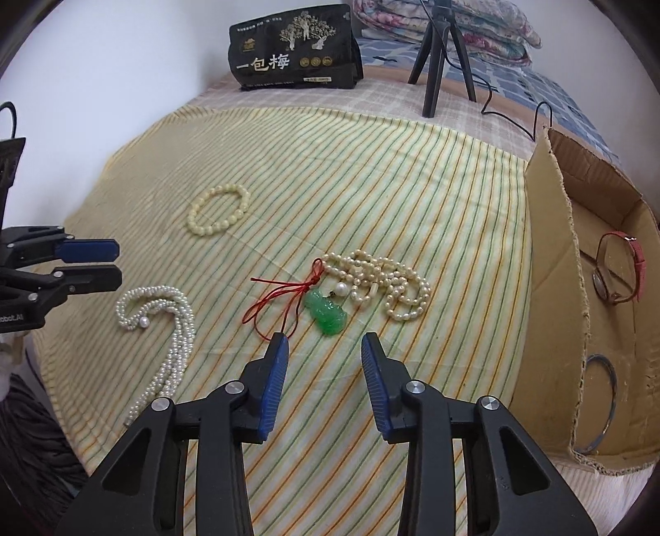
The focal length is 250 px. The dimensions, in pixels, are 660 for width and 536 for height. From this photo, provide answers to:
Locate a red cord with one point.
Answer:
[316, 272]

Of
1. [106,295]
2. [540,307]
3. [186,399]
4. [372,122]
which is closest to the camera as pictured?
[540,307]

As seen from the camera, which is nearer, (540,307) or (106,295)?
(540,307)

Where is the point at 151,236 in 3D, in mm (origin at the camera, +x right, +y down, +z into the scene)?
(-166, -36, 201)

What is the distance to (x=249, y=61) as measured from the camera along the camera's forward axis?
1.032ft

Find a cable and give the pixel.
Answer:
(515, 123)

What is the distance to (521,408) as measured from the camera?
0.287 feet

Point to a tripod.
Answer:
(437,54)

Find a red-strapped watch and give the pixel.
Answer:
[619,272]

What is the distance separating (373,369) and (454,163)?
0.202 metres

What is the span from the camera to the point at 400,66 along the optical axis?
399 millimetres

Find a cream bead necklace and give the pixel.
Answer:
(384,285)

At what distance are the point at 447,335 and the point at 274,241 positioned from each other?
12.8 centimetres

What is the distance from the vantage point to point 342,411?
0.387 ft

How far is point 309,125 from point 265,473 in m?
0.314

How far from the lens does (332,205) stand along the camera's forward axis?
18.5 centimetres

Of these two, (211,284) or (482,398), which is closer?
(482,398)

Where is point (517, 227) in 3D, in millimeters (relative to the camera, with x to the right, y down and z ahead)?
(152, -37, 156)

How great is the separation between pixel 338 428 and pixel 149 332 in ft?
0.490

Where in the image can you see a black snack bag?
(295, 54)

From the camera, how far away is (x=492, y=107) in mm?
270

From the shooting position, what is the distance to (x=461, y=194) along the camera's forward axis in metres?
0.178

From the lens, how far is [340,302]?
147 millimetres
